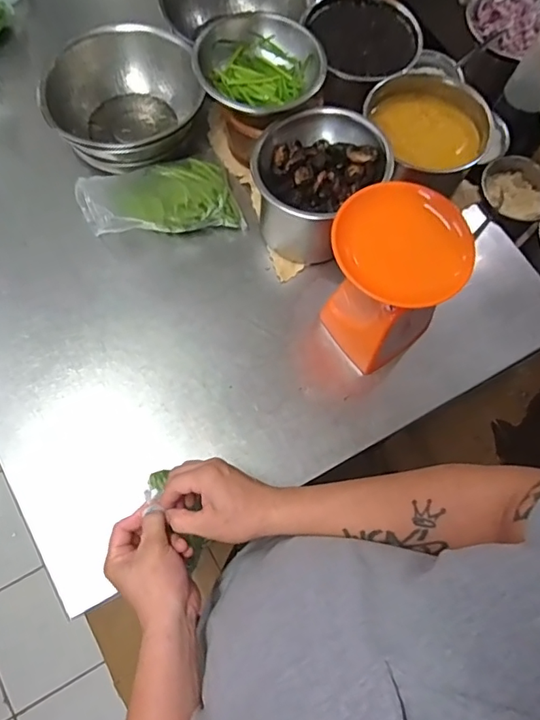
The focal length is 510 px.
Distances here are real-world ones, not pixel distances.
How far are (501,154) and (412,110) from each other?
18.6cm

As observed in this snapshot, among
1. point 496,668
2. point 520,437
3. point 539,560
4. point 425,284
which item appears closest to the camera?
point 496,668

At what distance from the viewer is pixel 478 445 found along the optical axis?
4.975ft

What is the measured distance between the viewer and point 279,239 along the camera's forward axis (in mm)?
752

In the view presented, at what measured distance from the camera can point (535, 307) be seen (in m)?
0.767

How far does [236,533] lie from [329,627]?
19.7 centimetres

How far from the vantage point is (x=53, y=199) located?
0.770m

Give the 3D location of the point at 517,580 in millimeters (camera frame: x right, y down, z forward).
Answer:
(124, 112, 252)

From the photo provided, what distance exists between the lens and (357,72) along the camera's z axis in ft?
2.601

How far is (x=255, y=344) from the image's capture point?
709mm

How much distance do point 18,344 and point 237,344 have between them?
11.67 inches

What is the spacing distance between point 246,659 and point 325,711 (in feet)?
0.354

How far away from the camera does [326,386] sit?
699mm

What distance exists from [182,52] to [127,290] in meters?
0.355

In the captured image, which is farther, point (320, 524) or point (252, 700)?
point (320, 524)

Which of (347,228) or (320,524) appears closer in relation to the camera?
(320,524)

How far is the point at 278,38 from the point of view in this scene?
2.455 ft

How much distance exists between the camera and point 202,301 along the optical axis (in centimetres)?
72.3

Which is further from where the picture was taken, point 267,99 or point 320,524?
point 267,99

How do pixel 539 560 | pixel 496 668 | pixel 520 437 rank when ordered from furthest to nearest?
pixel 520 437 > pixel 539 560 > pixel 496 668

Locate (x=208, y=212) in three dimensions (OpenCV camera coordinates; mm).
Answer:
(-88, -203, 745)

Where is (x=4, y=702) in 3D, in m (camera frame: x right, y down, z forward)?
(-0.677, 0.874, 1.190)

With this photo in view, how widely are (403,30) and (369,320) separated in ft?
1.534
